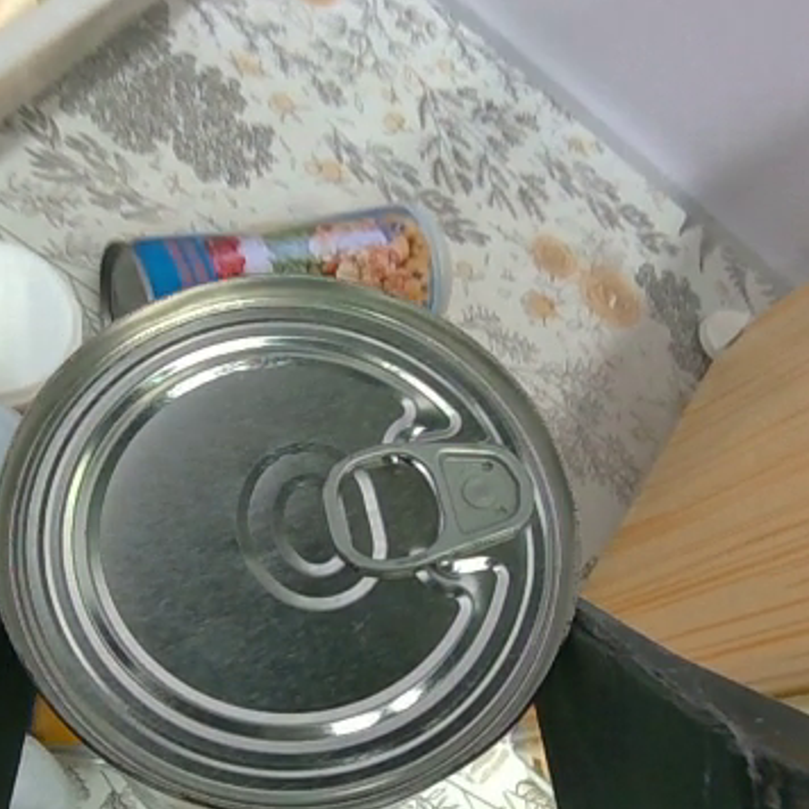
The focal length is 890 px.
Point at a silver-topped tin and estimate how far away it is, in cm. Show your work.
Location: (285, 514)
Edges: (48, 696), (526, 397)
Size in pixels = √((526 - 48)² + (696 - 397)²) = 564 px
Physical size ≈ 8.1 cm
Distance from the camera = focal length · physical size / size in pixels = 890 · 8.1 / 564 = 12.8 cm
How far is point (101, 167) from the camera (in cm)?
42.4
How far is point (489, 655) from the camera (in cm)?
12.3
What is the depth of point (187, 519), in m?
0.130
